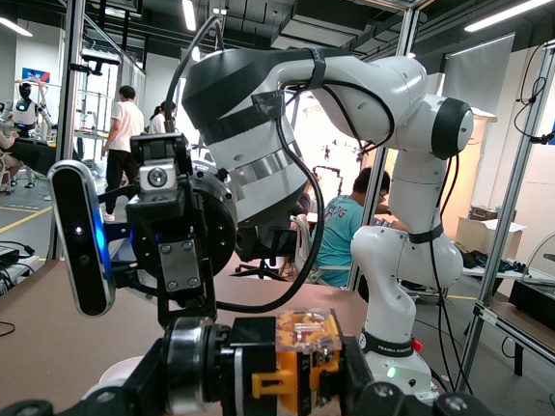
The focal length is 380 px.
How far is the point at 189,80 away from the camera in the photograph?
1.340 ft

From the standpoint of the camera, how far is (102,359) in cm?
85.1

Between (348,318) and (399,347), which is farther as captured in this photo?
(348,318)

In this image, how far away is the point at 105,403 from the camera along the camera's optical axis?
108 millimetres

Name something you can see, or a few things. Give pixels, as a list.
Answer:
- clear orange housing (302, 362)

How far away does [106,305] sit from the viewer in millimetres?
292

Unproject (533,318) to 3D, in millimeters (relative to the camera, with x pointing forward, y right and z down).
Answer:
(1605, 1117, 481)

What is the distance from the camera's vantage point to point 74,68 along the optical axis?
123.8cm

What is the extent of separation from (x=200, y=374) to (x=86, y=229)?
19.5 centimetres

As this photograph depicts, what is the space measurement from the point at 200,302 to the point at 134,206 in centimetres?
9.8

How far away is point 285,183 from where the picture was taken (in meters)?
0.401

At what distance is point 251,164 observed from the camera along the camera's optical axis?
39.4cm

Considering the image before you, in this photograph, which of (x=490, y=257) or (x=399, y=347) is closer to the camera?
(x=399, y=347)

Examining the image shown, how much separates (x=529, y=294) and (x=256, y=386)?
6.377ft

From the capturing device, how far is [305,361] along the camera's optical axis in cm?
12.8

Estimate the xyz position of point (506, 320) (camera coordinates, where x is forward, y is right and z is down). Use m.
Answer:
(1.536, 0.955, 0.472)

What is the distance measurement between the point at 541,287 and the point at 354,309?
3.226ft

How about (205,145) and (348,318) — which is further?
(348,318)
